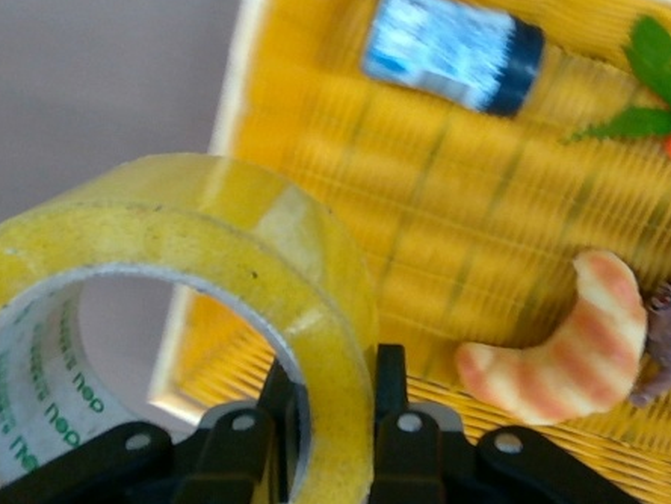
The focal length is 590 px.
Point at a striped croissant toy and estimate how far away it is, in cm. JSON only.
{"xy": [568, 377], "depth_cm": 32.5}
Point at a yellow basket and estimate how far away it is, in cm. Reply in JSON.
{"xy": [472, 209], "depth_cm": 33.7}
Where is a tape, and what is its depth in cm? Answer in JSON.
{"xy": [2, 392], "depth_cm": 13.4}
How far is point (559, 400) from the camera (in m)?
0.326
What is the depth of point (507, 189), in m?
0.332
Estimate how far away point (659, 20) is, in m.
0.254
